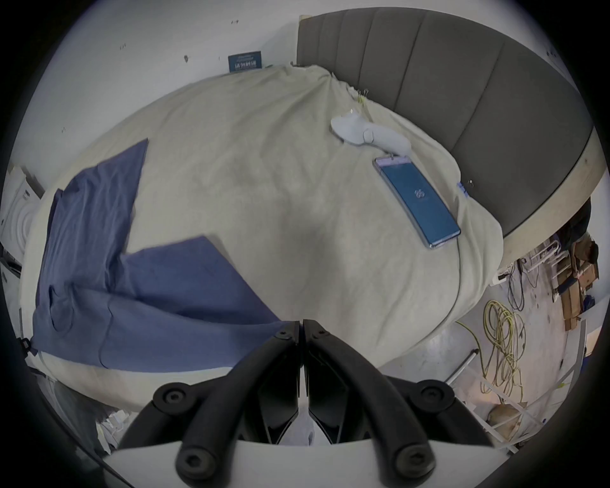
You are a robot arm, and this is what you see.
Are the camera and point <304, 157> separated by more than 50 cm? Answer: no
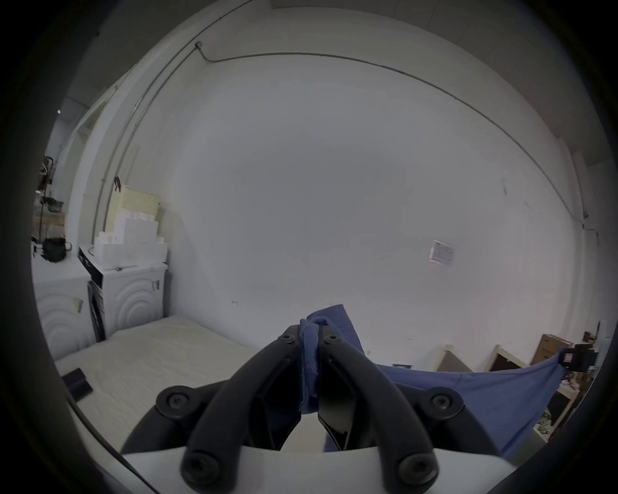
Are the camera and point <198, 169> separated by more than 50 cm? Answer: yes
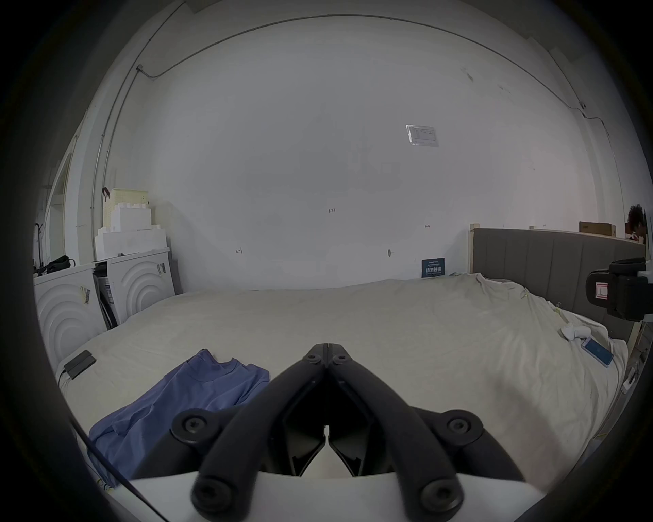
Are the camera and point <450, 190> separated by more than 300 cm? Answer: no
